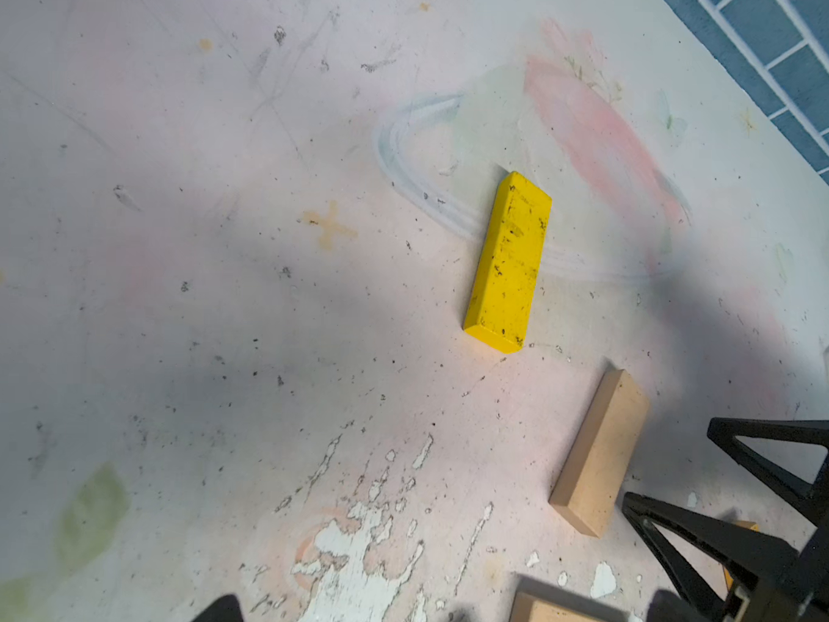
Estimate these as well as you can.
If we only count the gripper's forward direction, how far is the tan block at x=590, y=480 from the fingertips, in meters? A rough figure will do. 0.11 meters along the approach axis.
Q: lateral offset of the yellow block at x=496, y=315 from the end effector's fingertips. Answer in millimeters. It's 26 millimeters right.
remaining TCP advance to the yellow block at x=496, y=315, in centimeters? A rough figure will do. 13 centimeters or so.
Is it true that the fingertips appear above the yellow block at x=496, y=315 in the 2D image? No.
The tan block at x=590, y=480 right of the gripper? yes
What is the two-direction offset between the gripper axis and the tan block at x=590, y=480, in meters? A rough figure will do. Shift 0.08 meters right and 0.07 meters down.
